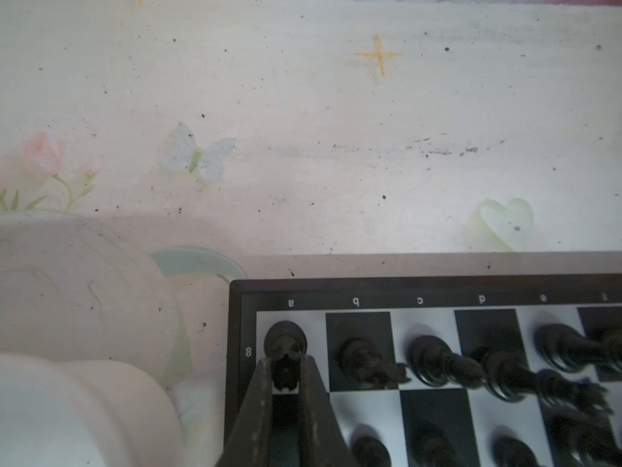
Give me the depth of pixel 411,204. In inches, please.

The camera is 6.6 inches from pixel 411,204.

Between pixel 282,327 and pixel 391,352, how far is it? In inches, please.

Around 2.1 inches.

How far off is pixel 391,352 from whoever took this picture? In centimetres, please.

About 12.8 centimetres from the camera.

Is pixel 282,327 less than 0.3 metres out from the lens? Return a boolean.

true

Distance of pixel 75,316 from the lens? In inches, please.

Roughly 5.0 inches.

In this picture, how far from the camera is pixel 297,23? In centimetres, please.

19.4 centimetres or so.

